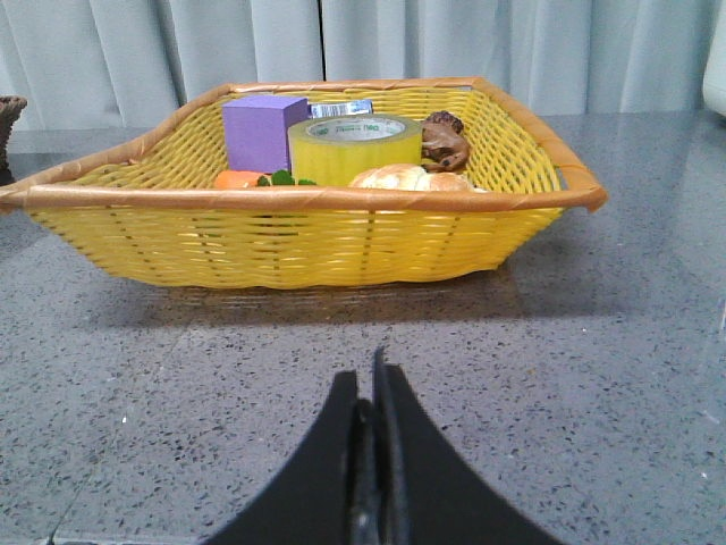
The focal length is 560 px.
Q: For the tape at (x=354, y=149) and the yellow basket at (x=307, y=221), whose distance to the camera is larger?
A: The more distant is the tape.
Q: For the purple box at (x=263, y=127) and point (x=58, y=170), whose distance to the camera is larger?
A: The more distant is the purple box at (x=263, y=127).
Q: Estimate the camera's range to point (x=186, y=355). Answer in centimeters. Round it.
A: Point (x=186, y=355) sits about 28 centimeters away.
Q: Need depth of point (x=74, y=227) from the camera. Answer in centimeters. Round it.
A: The depth is 27 centimeters.
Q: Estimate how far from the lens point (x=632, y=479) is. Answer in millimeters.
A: Estimated at 201 millimeters.
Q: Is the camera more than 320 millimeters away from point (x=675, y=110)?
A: Yes
